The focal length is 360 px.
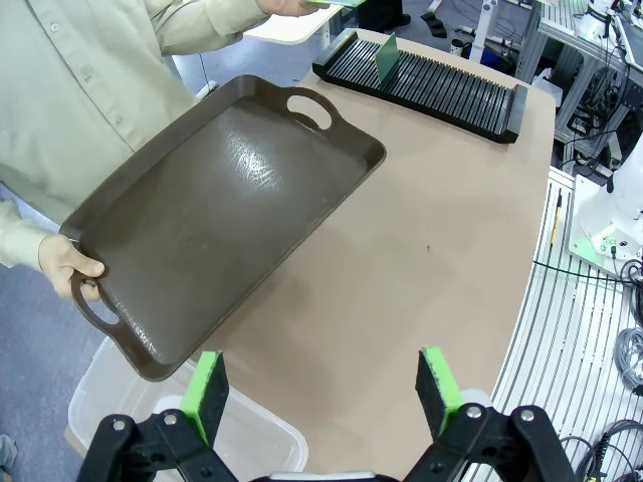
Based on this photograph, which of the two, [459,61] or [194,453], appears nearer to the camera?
[194,453]

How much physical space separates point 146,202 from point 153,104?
0.19 meters

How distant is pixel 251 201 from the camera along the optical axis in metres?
0.49

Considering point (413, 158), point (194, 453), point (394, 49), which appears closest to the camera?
point (194, 453)

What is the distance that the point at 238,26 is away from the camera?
0.53m

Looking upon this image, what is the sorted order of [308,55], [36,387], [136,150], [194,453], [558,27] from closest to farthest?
[194,453], [136,150], [558,27], [36,387], [308,55]

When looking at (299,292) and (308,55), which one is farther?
(308,55)

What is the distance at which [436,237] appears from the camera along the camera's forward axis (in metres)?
0.59

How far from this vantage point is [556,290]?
672 millimetres

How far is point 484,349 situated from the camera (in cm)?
50.9

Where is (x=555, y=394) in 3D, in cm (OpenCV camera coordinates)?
(46.9, 29.7, 58.1)

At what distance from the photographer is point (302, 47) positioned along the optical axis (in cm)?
221.9

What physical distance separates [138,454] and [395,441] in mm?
463

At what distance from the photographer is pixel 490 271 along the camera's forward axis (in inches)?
22.17

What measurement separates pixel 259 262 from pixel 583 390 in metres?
0.69

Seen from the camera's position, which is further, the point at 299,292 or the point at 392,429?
the point at 299,292

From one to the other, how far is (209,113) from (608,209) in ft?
2.72

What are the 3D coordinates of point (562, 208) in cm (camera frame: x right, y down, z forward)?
(59.4, -9.4, 75.8)

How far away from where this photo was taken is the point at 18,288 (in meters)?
1.54

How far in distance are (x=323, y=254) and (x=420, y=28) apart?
2.26 m

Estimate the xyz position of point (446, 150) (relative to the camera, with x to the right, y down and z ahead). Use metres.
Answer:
(0.248, -0.191, 0.674)

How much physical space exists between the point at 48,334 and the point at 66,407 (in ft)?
1.27

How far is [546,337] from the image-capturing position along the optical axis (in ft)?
2.08
